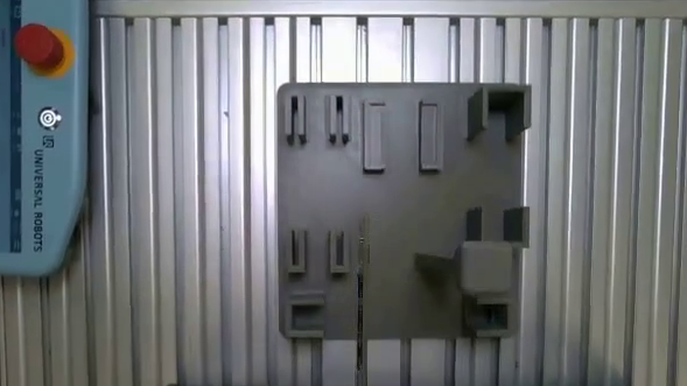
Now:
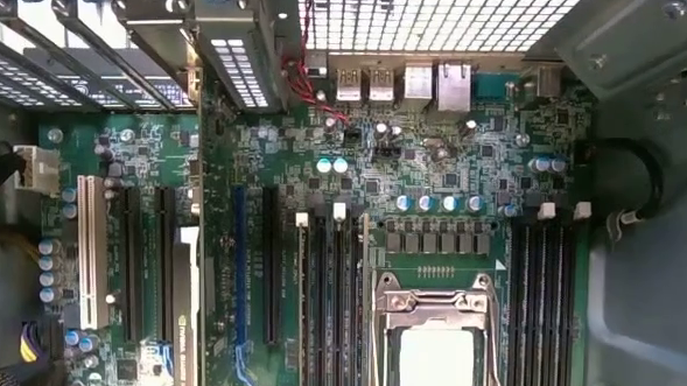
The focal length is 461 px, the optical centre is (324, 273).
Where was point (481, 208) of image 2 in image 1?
out of view
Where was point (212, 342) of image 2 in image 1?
out of view
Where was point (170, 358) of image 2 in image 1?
out of view
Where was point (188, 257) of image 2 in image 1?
out of view
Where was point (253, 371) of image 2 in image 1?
out of view
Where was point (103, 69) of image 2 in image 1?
out of view
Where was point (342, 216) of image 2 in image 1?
out of view
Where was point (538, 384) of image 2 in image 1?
out of view
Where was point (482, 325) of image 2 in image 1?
out of view
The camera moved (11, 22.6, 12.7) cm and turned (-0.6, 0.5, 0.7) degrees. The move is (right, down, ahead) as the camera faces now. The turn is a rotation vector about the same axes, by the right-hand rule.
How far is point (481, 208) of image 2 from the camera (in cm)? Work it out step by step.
Match in image 1: out of view, so can't triangulate
Depth by eye ≈ 26.7 cm
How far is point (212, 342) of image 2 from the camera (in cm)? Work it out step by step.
Match in image 1: out of view, so can't triangulate
Depth by eye ≈ 21.3 cm
